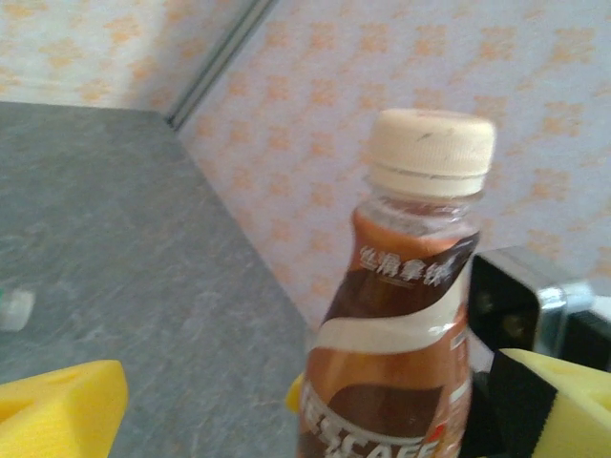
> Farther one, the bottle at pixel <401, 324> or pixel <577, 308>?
Pixel <577, 308> is deeper.
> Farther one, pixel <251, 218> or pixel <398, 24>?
Pixel <251, 218> is deeper.
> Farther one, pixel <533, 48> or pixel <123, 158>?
Pixel <123, 158> is deeper.
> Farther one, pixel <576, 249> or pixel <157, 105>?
Pixel <157, 105> is deeper.
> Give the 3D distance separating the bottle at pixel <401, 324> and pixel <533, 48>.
I'd say 23.1 in.
